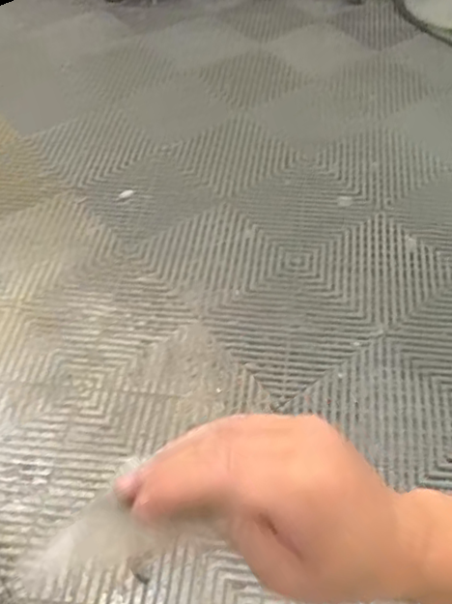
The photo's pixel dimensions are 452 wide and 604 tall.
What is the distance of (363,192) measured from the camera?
1192mm

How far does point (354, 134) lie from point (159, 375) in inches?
26.32

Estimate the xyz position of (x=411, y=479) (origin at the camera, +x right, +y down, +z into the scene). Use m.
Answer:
(0.244, 0.233, 0.830)

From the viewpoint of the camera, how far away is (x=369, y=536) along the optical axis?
25.6cm

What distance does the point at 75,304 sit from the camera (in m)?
1.04

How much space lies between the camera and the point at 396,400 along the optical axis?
911 mm

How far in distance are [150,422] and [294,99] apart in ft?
2.55

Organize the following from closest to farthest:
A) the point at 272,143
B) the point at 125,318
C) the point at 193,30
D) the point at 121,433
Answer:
1. the point at 121,433
2. the point at 125,318
3. the point at 272,143
4. the point at 193,30

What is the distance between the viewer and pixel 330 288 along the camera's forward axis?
3.441 ft

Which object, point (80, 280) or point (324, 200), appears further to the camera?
point (324, 200)

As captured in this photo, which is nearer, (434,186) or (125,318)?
(125,318)

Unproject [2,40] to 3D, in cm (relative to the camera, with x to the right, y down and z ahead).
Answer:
(-51.3, -60.5, 156.6)

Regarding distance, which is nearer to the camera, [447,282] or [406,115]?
[447,282]

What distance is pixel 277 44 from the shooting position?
1.46 m

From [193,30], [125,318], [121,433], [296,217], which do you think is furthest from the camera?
[193,30]

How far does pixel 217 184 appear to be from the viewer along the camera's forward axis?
121.1 cm

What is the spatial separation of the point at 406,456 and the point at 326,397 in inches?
5.45

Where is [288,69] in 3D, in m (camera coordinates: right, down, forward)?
(0.136, -0.502, 1.408)

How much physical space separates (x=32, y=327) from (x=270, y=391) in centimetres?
37.6

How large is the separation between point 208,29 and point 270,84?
0.840 feet

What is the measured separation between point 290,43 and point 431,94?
33.5cm

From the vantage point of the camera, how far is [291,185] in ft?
3.96

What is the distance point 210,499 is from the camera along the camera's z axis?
24.1 centimetres
